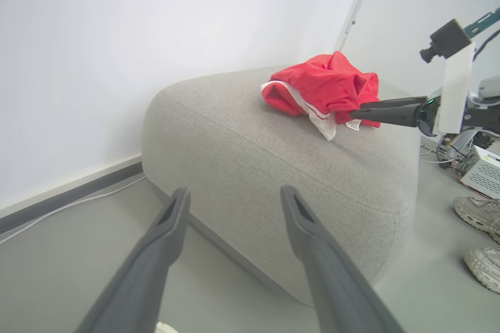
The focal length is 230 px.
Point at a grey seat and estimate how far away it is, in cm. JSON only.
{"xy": [258, 148], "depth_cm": 36.6}
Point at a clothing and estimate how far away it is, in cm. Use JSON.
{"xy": [322, 85], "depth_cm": 35.8}
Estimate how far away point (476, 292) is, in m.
0.59
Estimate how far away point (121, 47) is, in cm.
48.3
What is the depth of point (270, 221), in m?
0.36
